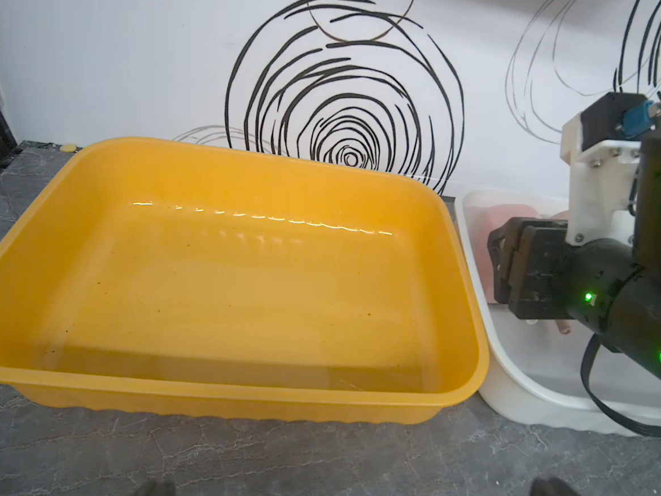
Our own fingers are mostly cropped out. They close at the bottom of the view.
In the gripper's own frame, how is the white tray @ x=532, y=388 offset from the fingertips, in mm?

Go 128 mm right, 95 mm down and 142 mm forward.

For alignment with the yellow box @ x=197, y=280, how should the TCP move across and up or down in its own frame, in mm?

It's 144 mm left and 74 mm down.

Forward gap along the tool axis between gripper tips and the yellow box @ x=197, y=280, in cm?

I'd say 25.7 cm.

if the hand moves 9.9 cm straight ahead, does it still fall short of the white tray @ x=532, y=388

Yep.

